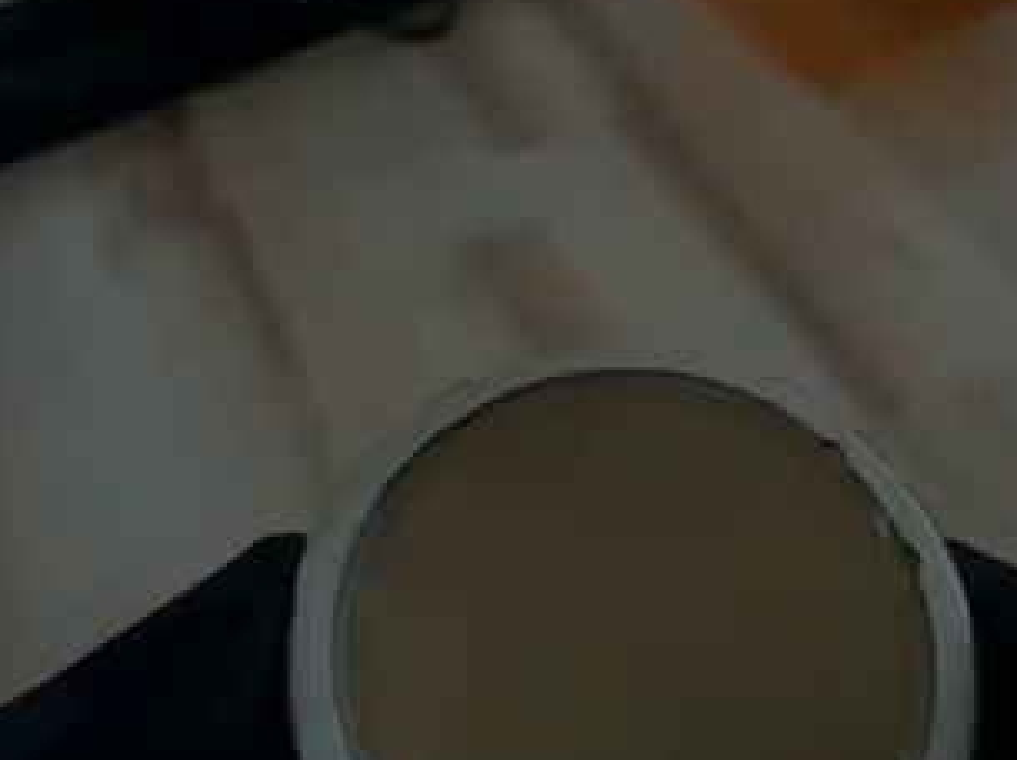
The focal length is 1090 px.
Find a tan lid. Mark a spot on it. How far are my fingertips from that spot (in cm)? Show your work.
Where the fingertips would meet: at (634, 579), depth ≈ 10.9 cm
Tan lid: at (621, 665), depth ≈ 9.0 cm
Forward = object depth − fingertip depth = 9.0 − 10.9 = -1.9 cm
Right of the fingertips ≈ -0.3 cm
Down from the fingertips ≈ 0.4 cm
Distance = √(forward² + right² + down²) = √((-1.9)² + (-0.3)² + 0.4²) = 2.0 cm
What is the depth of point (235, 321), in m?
0.36
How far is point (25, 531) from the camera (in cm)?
31.8
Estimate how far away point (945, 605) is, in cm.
9.1
